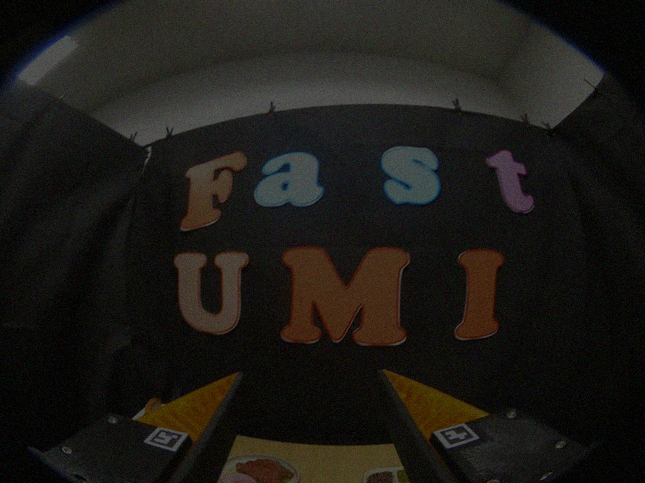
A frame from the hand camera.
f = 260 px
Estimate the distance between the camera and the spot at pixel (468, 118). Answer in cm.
66.7 cm
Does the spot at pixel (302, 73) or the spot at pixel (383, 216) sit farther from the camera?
The spot at pixel (302, 73)
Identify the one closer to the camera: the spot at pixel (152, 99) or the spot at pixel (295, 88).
The spot at pixel (295, 88)
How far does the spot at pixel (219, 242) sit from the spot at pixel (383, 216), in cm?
41.5 cm
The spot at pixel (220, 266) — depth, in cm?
61.8 cm
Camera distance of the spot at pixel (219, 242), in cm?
63.5 cm
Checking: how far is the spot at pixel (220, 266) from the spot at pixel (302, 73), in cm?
97.4 cm
